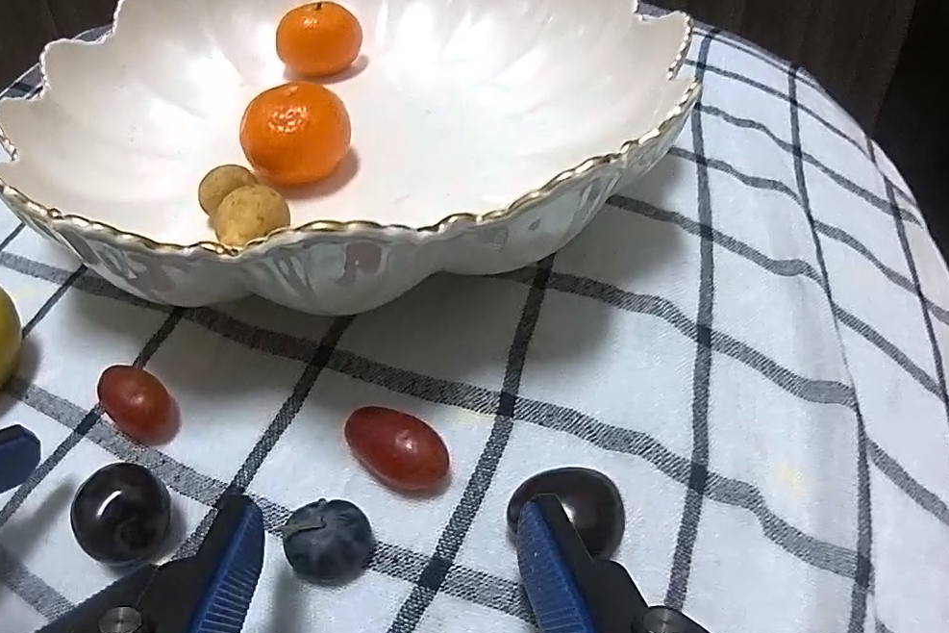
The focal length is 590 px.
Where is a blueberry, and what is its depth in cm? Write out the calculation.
Pixel: (327, 539)
Opposite edges: (316, 501), (340, 584)
Span in the image = sqrt((340 - 316)^2 + (584 - 501)^2) = 86 px
True span ≈ 2.1 cm
Distance = focal length * true span / span in the image = 590 * 2.1 / 86 = 14.4 cm
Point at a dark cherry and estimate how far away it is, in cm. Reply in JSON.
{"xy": [120, 513], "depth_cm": 13.4}
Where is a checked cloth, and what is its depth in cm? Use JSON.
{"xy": [719, 455], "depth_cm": 14.6}
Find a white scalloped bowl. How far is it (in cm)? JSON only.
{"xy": [478, 126], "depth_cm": 24.9}
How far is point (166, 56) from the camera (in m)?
0.276
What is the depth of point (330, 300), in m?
0.147
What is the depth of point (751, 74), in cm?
27.7
